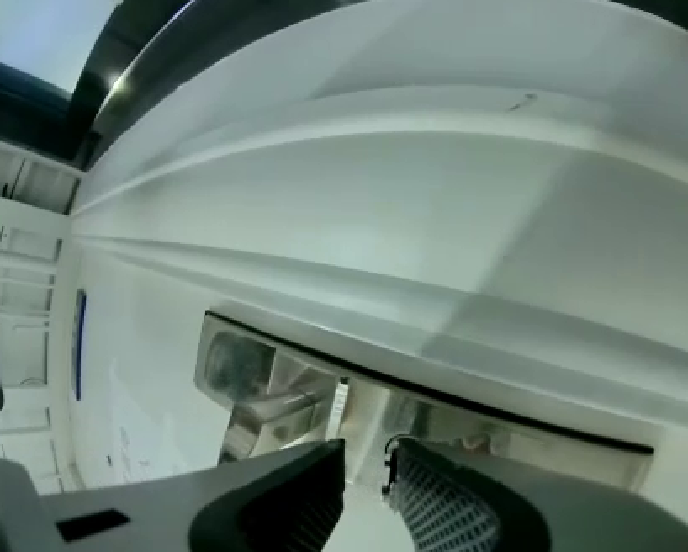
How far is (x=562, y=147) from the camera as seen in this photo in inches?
2.76

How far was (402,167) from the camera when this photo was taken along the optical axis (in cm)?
10.2

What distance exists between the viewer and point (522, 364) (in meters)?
0.079

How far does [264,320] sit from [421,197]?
5.23 inches

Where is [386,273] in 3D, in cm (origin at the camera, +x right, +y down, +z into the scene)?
(1.8, -0.1, 10.8)

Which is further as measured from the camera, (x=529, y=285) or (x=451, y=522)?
(x=529, y=285)

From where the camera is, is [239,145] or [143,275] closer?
[239,145]

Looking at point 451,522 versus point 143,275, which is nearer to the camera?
point 451,522

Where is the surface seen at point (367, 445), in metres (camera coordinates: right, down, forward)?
(0.012, 0.092, 0.119)

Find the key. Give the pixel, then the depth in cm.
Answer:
(386, 467), 11.3 cm

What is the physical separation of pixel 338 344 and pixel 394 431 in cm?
5.9

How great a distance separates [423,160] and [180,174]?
19.9 cm

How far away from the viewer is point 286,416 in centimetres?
11.6

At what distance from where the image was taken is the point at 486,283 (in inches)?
3.40

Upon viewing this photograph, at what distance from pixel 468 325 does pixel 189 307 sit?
249 millimetres

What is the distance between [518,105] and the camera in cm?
7.8

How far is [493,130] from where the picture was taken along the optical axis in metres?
0.083

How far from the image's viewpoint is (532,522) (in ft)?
0.105
